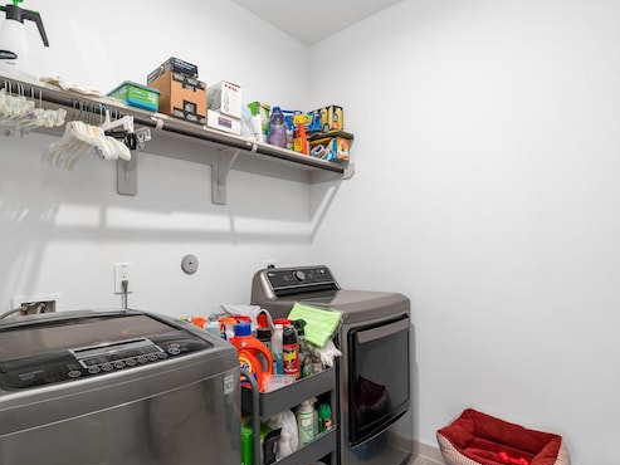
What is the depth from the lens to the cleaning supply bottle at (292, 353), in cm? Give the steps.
Edge pixels: (290, 323), (292, 375)
Physical size across the line of sight ~ 18.8 cm
Size in pixels = sqrt((292 - 290)**2 + (375 - 323)**2) = 52 px
Focal length ~ 370 px
Depth = focal length * physical size / size in pixels = 370 * 18.8 / 52 = 133.8 cm
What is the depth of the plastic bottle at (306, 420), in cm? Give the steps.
Edge pixels: (304, 400), (308, 443)
Physical size across the line of sight ~ 15.6 cm
Size in pixels = sqrt((308 - 304)**2 + (443 - 400)**2) = 43 px
Depth = focal length * physical size / size in pixels = 370 * 15.6 / 43 = 134.2 cm
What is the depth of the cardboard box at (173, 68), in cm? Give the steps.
Edge pixels: (147, 76), (198, 70)
Physical size across the line of sight ~ 19.8 cm
Size in pixels = sqrt((198 - 147)**2 + (76 - 70)**2) = 51 px
Depth = focal length * physical size / size in pixels = 370 * 19.8 / 51 = 143.6 cm
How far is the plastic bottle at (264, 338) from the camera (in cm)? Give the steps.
Edge pixels: (270, 327), (270, 351)
Physical size across the line of sight ~ 8.7 cm
Size in pixels = 351 - 327 = 24 px
Depth = focal length * physical size / size in pixels = 370 * 8.7 / 24 = 134.1 cm
